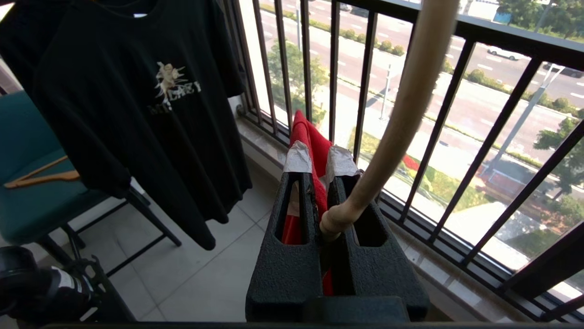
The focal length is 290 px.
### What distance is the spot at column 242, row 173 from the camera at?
98 centimetres.

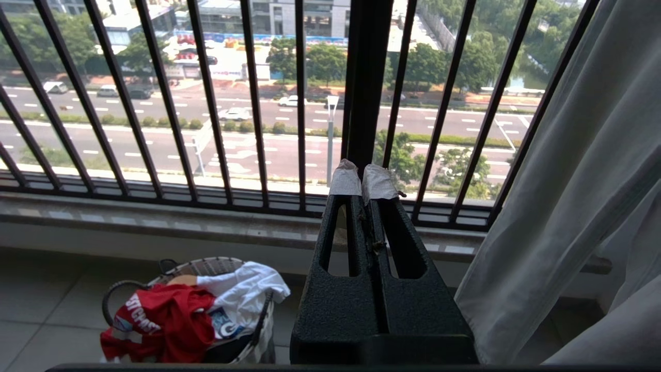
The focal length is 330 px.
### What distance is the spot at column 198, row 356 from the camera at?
70 centimetres.

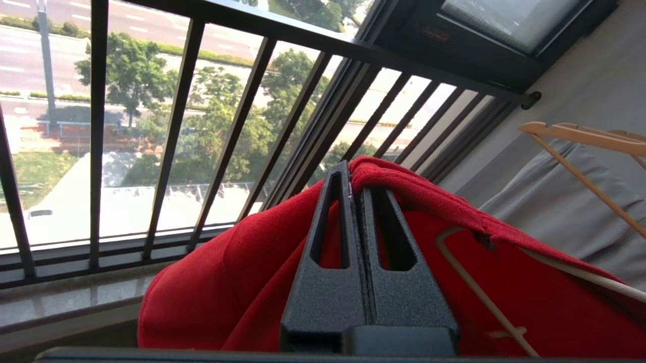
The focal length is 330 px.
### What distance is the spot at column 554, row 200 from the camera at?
77 centimetres.

